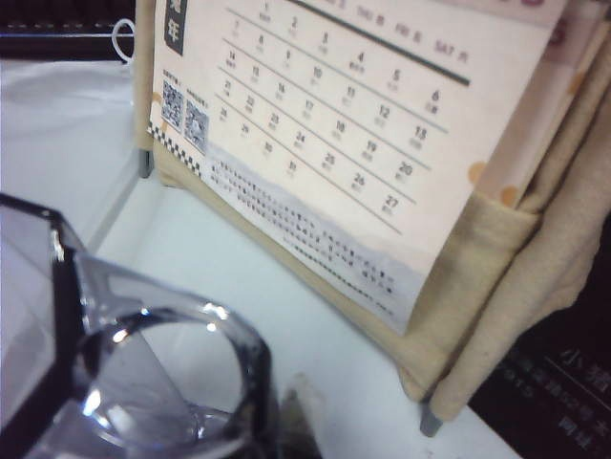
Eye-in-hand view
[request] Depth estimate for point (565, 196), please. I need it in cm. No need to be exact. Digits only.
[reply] 10
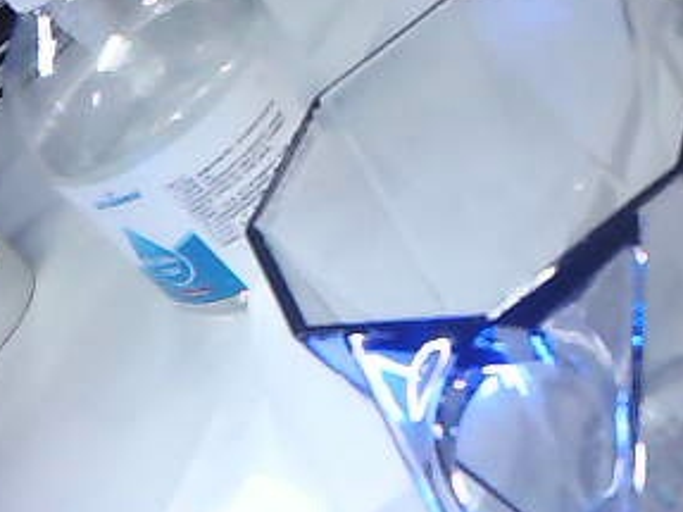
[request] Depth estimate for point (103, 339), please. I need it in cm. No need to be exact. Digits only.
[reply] 38
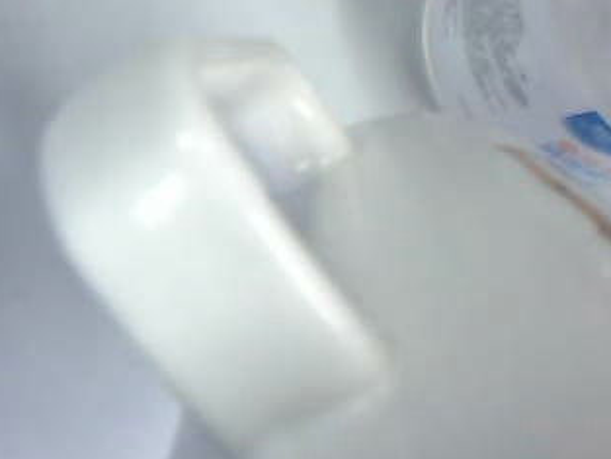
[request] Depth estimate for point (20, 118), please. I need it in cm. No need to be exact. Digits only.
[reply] 22
